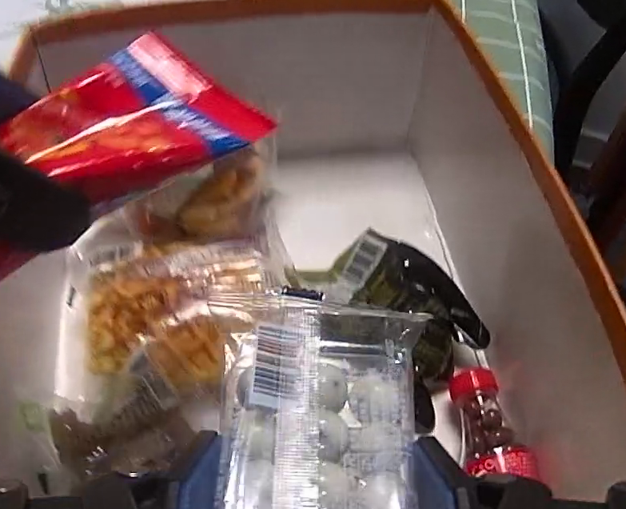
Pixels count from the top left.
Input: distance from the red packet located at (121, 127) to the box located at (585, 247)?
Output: 14.8 cm.
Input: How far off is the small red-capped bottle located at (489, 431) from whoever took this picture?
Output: 24.2 cm.
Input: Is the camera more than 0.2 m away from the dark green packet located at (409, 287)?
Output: Yes.
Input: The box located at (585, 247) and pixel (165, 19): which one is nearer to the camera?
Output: The box located at (585, 247).
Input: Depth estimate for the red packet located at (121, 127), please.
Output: 15.6 cm.
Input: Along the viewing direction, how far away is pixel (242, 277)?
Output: 27.8 cm.
